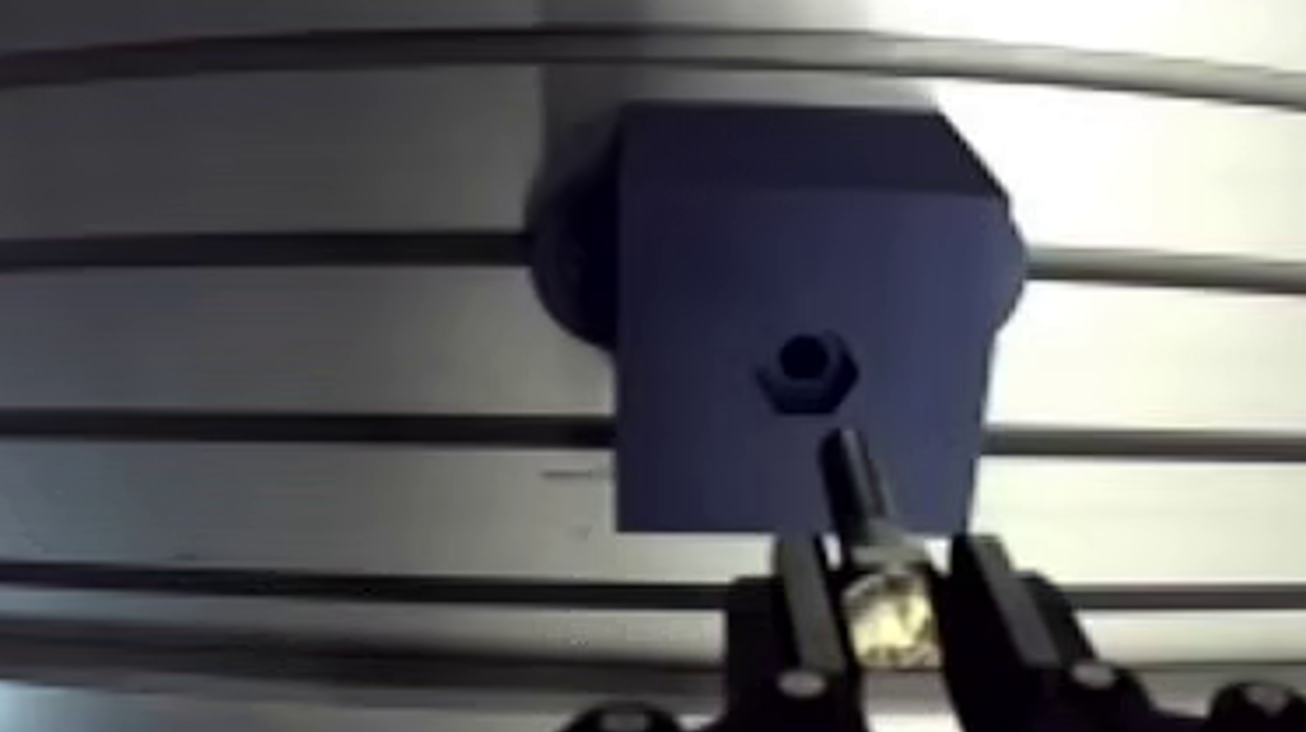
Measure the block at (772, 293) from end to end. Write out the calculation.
Physical span ≈ 9.5 cm
Endpoints: (765, 534), (778, 104)
Span in the image = √((778 - 765)² + (534 - 104)²) = 430 px
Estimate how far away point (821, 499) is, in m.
0.273
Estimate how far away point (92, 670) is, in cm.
37.6
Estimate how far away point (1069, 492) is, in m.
0.353
